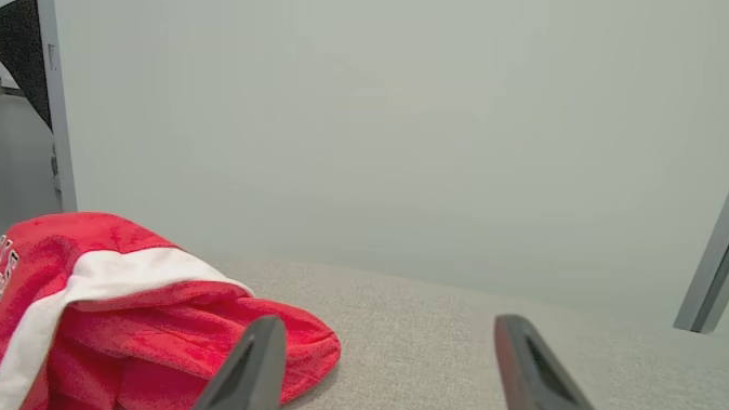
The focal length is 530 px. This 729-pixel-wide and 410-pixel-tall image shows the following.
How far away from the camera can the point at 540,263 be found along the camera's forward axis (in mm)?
768

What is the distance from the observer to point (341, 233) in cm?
81.8

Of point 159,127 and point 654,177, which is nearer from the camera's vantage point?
point 654,177

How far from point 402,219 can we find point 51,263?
22.23 inches

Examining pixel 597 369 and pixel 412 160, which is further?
pixel 412 160

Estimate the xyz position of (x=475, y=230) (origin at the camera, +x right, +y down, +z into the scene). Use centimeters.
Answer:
(16.1, 3.8, 77.4)

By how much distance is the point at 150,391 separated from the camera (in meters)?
0.277

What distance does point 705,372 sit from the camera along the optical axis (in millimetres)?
387

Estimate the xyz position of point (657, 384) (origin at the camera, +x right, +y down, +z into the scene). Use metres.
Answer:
(0.213, 0.129, 0.358)

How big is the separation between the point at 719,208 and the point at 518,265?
0.920ft

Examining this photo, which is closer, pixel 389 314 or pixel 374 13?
pixel 389 314

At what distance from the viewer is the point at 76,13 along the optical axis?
80.7 centimetres

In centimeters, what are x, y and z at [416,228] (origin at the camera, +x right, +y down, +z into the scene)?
(7.7, 3.6, 79.1)

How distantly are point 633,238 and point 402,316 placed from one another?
457 mm

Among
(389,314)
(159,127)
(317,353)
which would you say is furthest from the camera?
(159,127)

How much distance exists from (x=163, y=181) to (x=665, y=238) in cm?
74.7

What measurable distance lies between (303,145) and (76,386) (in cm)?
55.8

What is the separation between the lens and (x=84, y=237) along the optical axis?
10.66 inches

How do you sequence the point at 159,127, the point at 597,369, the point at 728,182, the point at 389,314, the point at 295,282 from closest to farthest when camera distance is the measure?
the point at 597,369, the point at 389,314, the point at 295,282, the point at 728,182, the point at 159,127

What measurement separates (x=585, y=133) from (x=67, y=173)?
2.561 ft

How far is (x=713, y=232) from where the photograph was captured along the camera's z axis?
2.318 ft

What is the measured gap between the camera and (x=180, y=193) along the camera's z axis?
33.69 inches

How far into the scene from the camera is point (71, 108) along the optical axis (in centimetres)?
85.1
